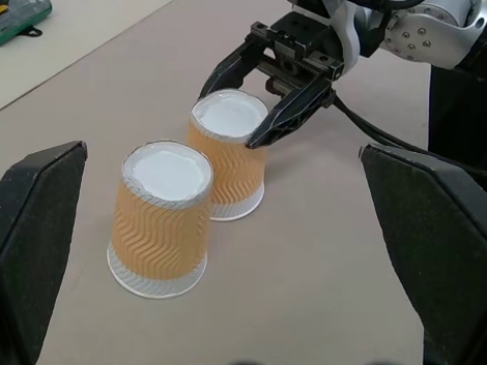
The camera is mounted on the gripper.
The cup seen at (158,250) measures 2.2in across.
